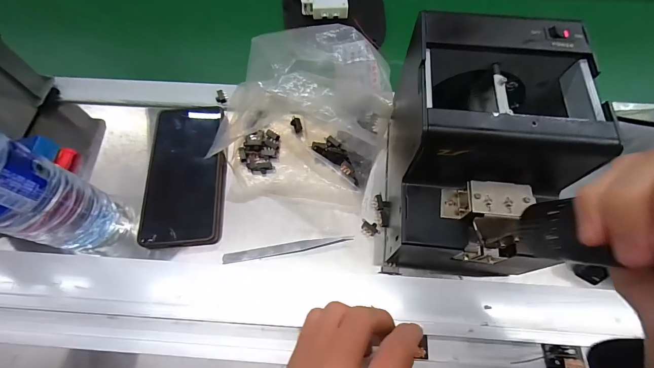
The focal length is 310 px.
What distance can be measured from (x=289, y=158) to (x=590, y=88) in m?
0.28

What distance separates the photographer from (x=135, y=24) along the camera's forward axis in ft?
1.78

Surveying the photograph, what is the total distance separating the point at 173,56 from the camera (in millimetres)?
596

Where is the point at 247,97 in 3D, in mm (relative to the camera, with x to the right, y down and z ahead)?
(-94, -103, 372)

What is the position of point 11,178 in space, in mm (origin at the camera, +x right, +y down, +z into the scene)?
(-222, -4, 220)

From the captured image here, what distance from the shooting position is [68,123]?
423mm

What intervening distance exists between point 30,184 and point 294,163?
0.23 m

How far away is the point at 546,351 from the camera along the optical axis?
0.848ft

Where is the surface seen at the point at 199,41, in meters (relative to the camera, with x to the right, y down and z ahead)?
(-0.254, -0.285, 0.624)

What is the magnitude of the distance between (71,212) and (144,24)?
1.346 feet

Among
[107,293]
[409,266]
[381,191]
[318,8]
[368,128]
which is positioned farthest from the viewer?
[107,293]

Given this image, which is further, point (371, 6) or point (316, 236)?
point (371, 6)

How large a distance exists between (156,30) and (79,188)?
0.40 metres

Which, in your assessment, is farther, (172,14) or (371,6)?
(172,14)

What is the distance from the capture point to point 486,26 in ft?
0.80

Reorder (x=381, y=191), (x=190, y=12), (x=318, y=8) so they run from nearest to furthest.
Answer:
(x=381, y=191), (x=318, y=8), (x=190, y=12)

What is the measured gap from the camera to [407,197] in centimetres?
25.6

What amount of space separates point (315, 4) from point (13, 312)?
0.49 metres

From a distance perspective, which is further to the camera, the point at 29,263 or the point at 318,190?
the point at 29,263

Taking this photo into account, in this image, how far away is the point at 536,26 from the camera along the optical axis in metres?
0.24

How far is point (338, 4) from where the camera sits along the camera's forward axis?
16.98 inches

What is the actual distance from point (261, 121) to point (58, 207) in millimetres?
208

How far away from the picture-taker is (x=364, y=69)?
35.4 centimetres
